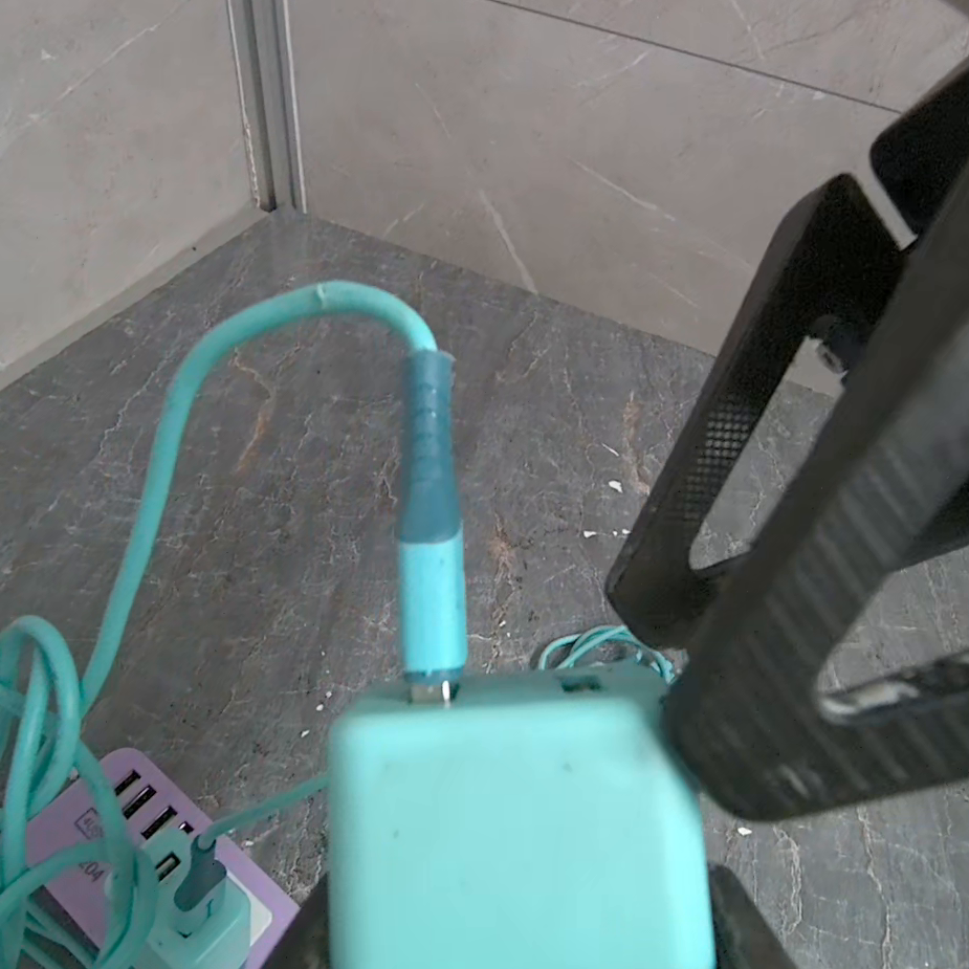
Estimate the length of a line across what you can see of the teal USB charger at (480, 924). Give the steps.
Physical span: about 4.0 cm
Opposite edges: (331, 933), (709, 912)
Span in the image = sqrt((709 - 331)^2 + (933 - 912)^2) = 379 px
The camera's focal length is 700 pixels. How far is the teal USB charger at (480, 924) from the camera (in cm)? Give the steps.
Distance from the camera = focal length * physical span / span in the image = 700 * 4.0 / 379 = 7.4 cm
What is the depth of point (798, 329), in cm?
12.0
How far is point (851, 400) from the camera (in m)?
0.067
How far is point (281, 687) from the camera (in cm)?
34.4
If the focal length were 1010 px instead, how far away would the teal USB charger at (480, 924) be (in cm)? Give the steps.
Distance from the camera = focal length * physical span / span in the image = 1010 * 4.0 / 379 = 10.7 cm
